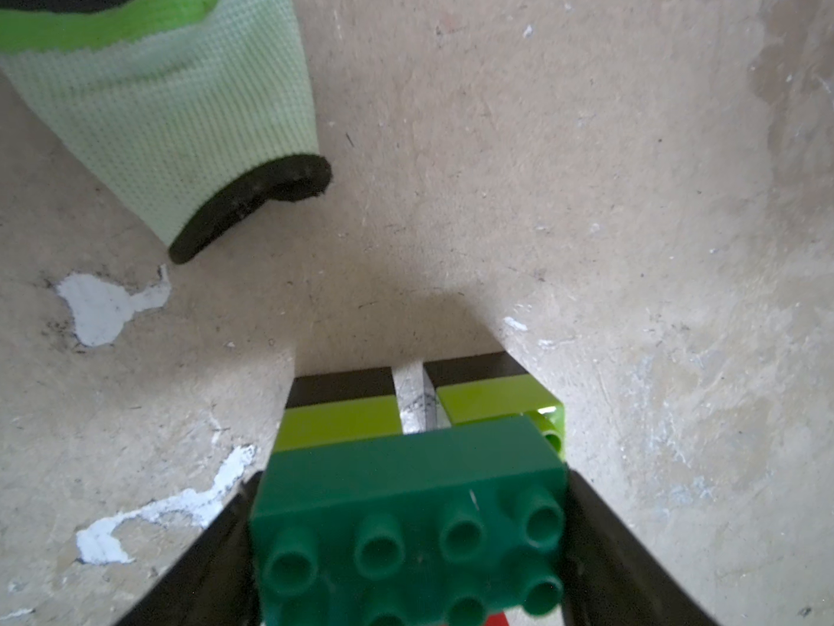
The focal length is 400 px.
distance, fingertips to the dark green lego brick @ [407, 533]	1.8 cm
